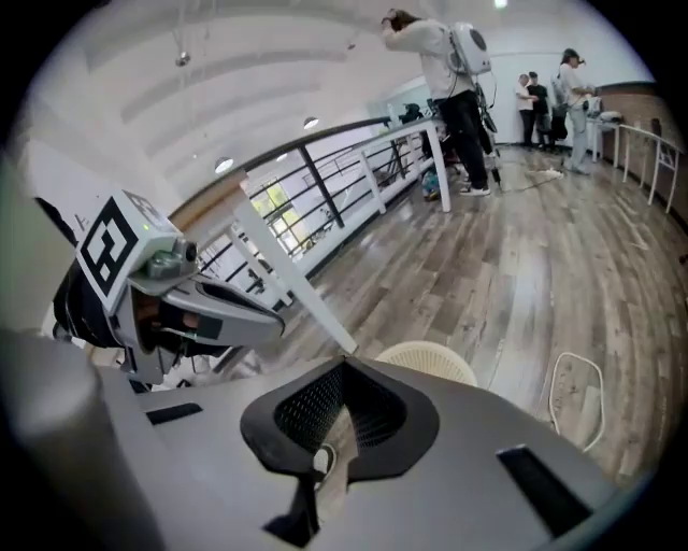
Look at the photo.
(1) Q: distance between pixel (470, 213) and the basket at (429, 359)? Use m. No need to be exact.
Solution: 1.27 meters
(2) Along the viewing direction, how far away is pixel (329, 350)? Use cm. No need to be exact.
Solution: 77 centimeters
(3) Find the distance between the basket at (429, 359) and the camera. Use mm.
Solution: 359 millimeters
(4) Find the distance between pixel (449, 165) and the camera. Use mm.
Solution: 1982 millimeters
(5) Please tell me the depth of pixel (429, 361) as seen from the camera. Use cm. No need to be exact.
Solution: 36 centimeters
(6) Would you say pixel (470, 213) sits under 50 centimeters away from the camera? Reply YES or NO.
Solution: NO
